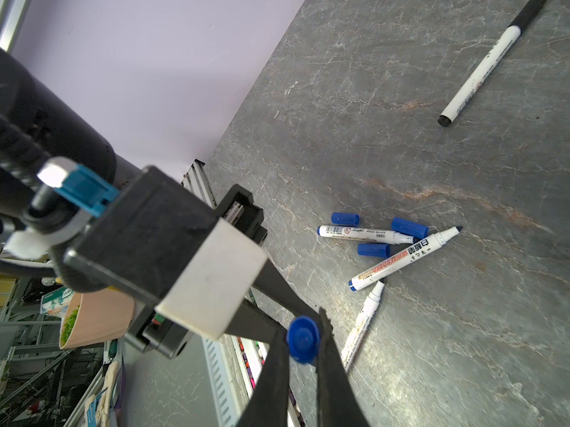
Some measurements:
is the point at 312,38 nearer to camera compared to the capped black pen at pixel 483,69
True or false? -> False.
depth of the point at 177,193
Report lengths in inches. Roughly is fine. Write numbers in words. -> Three inches.
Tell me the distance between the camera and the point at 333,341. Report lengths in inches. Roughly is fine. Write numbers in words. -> Three inches.
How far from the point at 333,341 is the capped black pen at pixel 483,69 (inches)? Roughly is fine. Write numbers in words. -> Twelve inches.
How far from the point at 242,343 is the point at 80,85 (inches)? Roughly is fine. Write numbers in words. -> Twenty-three inches.
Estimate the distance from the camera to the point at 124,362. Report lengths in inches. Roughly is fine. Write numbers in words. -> Twenty-six inches.
